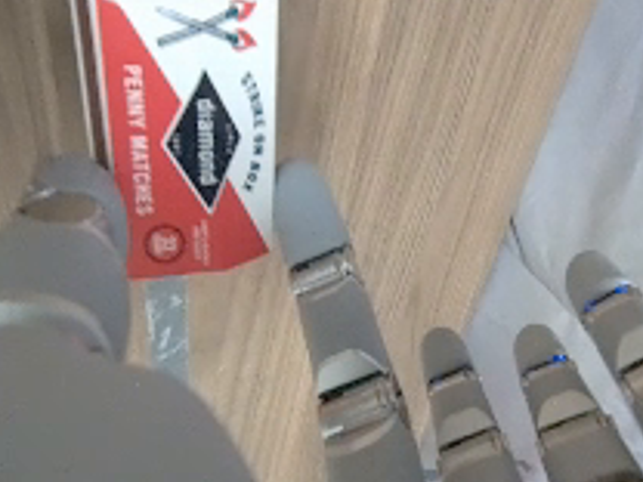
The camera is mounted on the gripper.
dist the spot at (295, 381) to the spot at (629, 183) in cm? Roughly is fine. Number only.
22
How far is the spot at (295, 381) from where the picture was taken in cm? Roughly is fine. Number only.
40
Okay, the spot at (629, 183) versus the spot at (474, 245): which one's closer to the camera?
spot at (629, 183)
